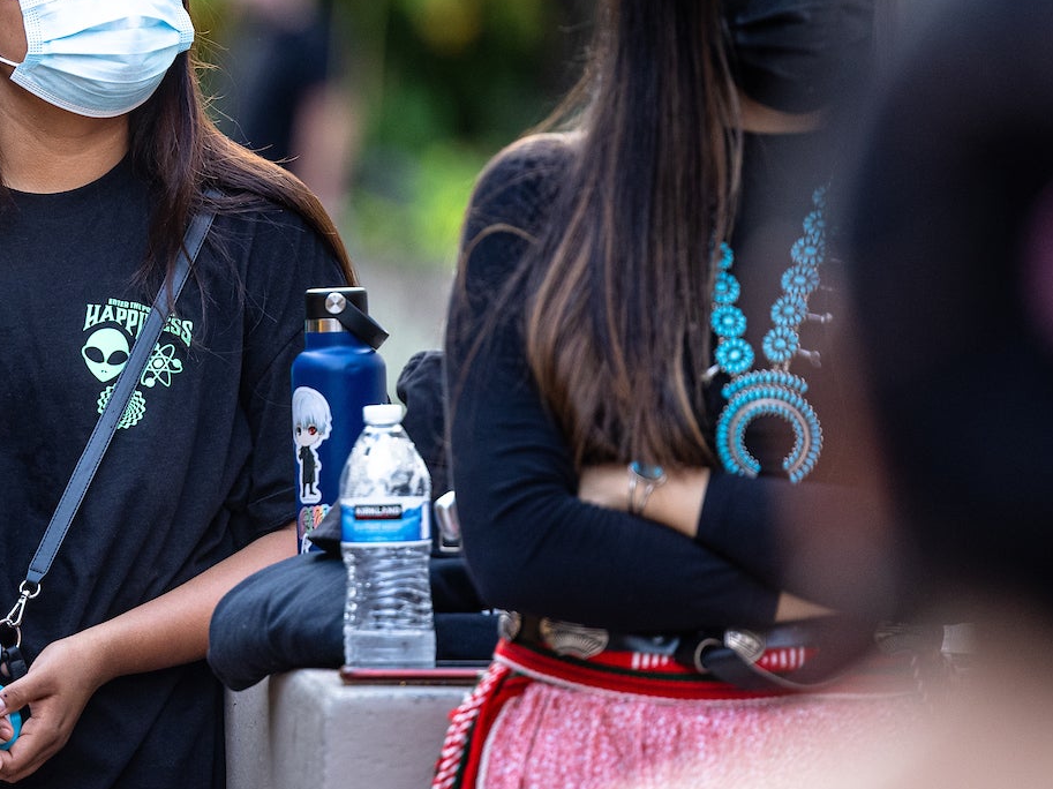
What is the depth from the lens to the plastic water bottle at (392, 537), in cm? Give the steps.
Opposite edges: (381, 403), (389, 669)
True size across the line of sight: about 38.9 cm
Apparent size = sqrt((389 - 381)^2 + (669 - 403)^2) = 266 px
Focal length: about 4920 px
Distance = focal length * true size / apparent size = 4920 * 38.9 / 266 = 719.5 cm
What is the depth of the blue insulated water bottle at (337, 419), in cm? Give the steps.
Opposite edges: (310, 288), (318, 526)
True size across the line of sight: about 36.9 cm
Apparent size = sqrt((318 - 310)^2 + (526 - 288)^2) = 238 px
Distance = focal length * true size / apparent size = 4920 * 36.9 / 238 = 762.8 cm
